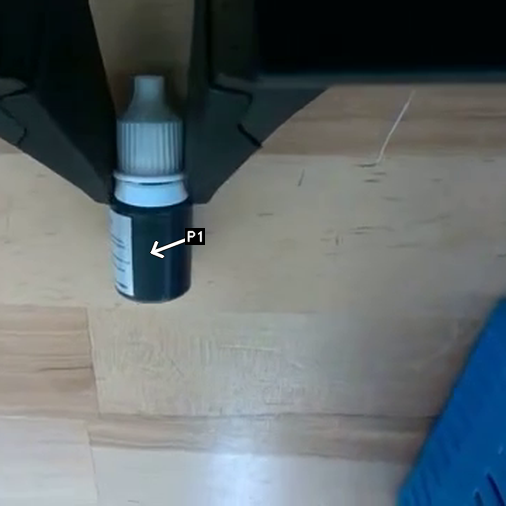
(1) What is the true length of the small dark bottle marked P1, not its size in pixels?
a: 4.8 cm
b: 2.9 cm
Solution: a
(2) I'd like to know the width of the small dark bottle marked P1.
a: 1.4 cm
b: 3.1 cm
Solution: a
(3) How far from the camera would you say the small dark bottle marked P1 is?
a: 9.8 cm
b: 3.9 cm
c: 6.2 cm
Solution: a
